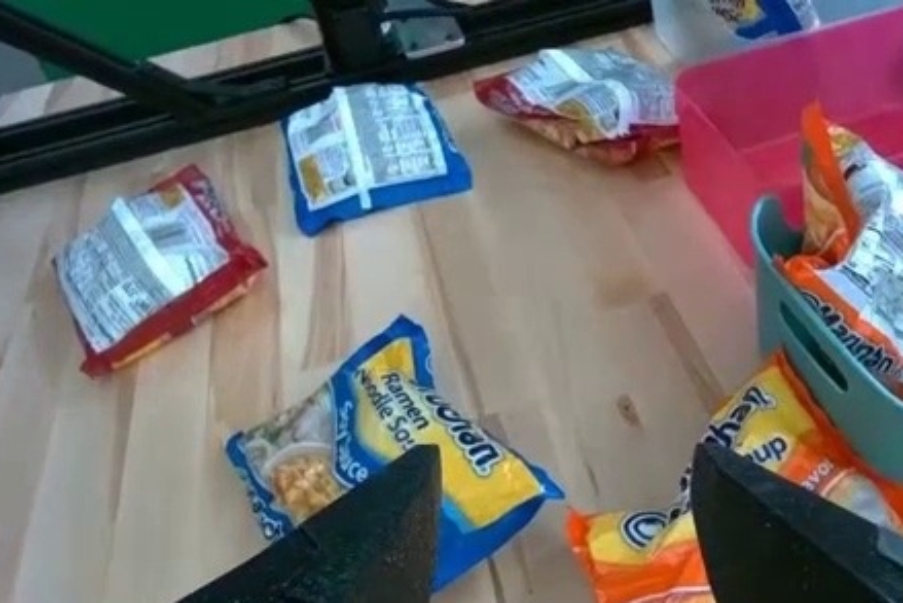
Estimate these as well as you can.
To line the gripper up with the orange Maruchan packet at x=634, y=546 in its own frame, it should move 33 mm right and 95 mm down.
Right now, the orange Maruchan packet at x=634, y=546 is 156 mm from the gripper tips.
